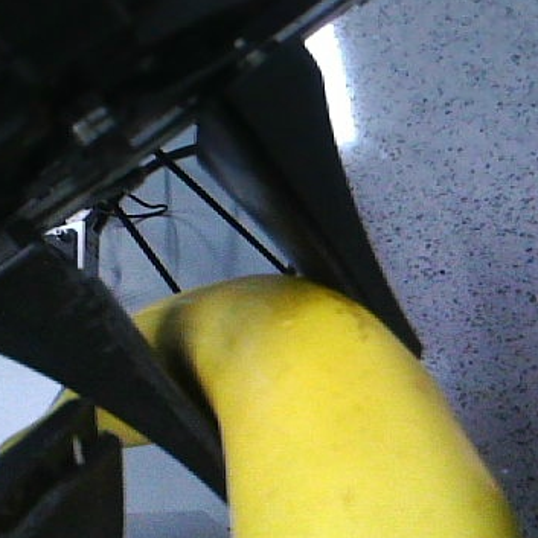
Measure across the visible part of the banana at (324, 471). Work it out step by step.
Actual span ≈ 3.6 cm
Edges: (230, 508), (456, 421)
Span in the image = sqrt((456 - 230)^2 + (508 - 421)^2) = 242 px
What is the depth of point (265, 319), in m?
0.149
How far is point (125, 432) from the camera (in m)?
0.162
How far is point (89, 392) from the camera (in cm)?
14.3
